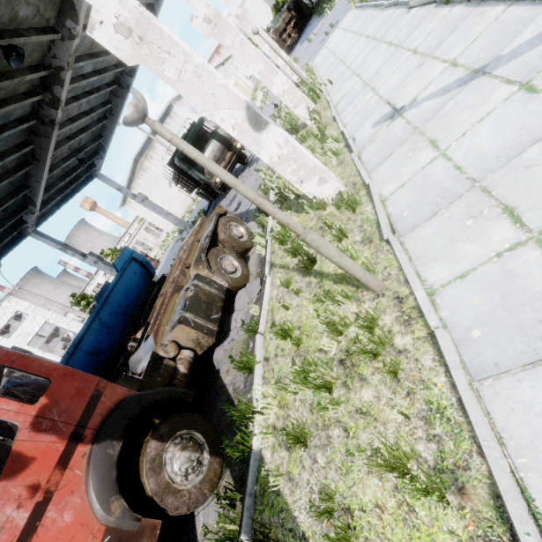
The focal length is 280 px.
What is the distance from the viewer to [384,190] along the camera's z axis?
15.2 feet

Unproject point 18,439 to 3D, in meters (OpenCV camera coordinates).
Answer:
(-2.83, 1.89, 3.12)

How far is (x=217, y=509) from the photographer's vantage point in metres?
4.03

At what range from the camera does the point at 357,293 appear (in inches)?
152

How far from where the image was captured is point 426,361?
2702mm

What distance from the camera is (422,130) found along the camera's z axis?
460cm

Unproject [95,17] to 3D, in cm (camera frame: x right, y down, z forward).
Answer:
(-256, -371, 410)

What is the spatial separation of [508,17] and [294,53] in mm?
30755

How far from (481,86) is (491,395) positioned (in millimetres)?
4161

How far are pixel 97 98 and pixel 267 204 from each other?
57.8 feet

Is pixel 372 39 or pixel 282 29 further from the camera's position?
pixel 282 29

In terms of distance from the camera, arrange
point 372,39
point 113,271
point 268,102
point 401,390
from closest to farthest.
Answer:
point 401,390
point 372,39
point 113,271
point 268,102

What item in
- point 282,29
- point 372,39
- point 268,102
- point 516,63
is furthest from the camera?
point 282,29

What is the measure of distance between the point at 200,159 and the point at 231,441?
4299mm

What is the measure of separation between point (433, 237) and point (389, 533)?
290 centimetres

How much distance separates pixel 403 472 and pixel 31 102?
1496cm

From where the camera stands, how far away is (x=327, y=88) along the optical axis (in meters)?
10.9

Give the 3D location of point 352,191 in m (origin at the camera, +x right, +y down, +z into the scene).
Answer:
(1.56, -1.53, 5.46)

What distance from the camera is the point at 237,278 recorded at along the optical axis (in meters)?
7.28

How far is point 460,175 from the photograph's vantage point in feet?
11.5

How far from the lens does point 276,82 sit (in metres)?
9.61
